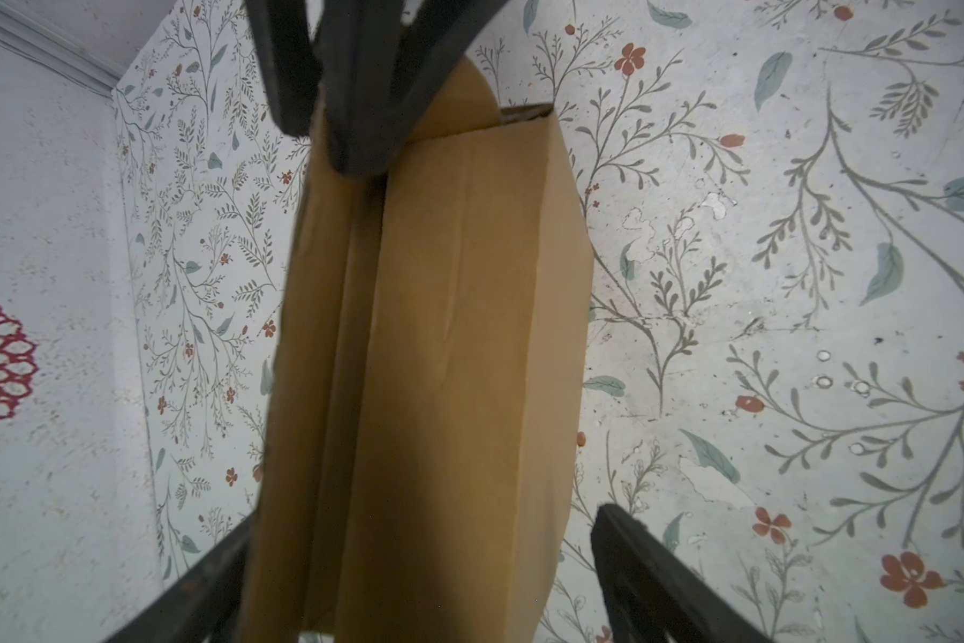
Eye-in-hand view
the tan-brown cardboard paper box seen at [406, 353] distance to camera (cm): 9.5
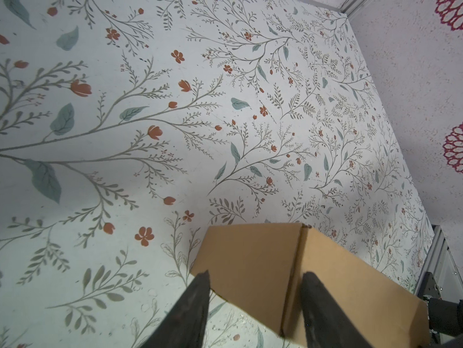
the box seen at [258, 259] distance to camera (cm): 11.3
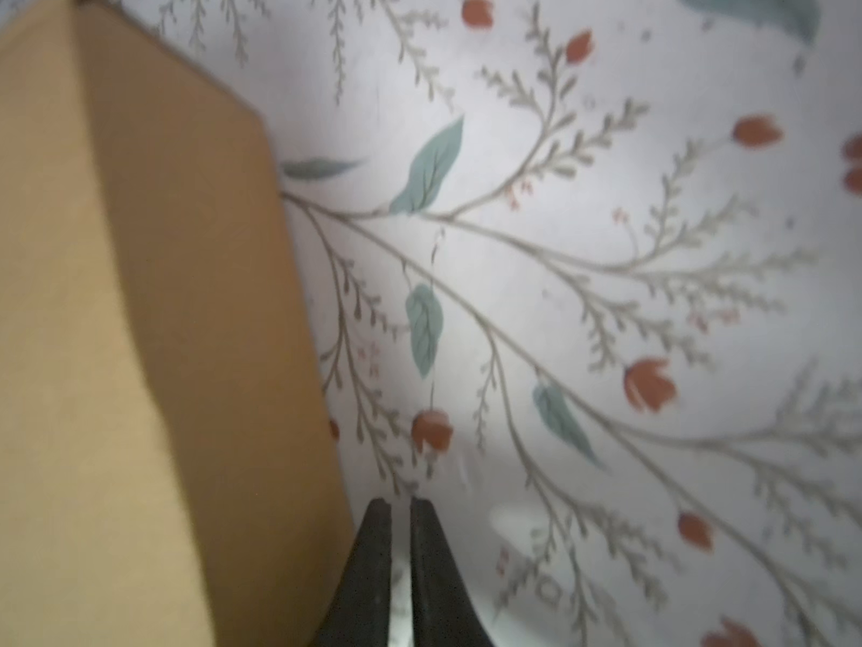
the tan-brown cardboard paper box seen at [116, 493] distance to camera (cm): 6.0
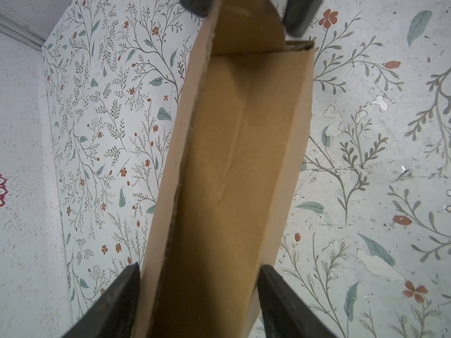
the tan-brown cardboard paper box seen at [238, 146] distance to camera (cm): 8.2
